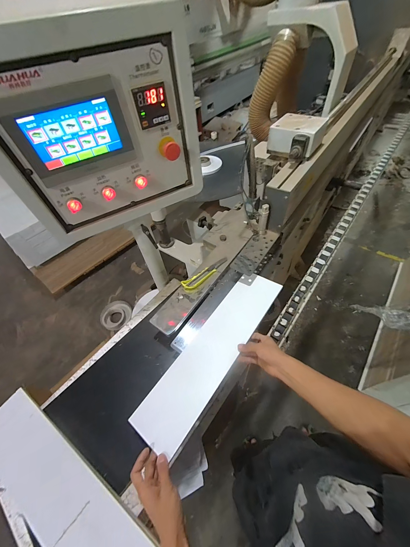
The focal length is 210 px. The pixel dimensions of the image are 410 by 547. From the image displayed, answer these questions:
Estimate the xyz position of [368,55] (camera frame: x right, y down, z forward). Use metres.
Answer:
(1.144, -1.524, 1.502)

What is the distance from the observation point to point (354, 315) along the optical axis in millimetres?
1519

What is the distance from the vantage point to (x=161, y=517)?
39.1cm

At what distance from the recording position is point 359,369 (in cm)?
128.7

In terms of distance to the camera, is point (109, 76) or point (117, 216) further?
point (117, 216)

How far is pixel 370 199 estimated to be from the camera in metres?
2.103

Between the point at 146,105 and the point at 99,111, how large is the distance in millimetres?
91

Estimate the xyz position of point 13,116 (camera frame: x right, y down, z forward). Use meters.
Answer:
(-0.314, -0.258, 0.352)

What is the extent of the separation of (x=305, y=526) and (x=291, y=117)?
3.385 ft

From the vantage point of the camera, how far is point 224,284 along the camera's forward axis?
2.489 feet

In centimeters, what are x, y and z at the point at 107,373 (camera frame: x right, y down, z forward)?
(-31.5, 32.1, 69.0)

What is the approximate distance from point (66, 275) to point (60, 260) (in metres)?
0.143

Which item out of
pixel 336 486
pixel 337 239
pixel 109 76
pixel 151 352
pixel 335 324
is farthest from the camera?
pixel 335 324

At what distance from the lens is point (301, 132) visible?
0.698 m

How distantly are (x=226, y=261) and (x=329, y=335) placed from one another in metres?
1.133

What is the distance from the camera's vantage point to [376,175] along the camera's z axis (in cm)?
106.9

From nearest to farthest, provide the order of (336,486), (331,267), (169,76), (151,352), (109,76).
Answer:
(336,486) → (109,76) → (169,76) → (151,352) → (331,267)

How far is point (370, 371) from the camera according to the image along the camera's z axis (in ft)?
3.843

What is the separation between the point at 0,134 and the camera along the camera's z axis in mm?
357

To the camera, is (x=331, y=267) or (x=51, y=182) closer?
(x=51, y=182)

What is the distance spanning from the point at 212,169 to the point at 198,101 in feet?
5.473

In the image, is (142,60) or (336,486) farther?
(142,60)

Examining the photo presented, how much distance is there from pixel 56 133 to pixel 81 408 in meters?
0.703
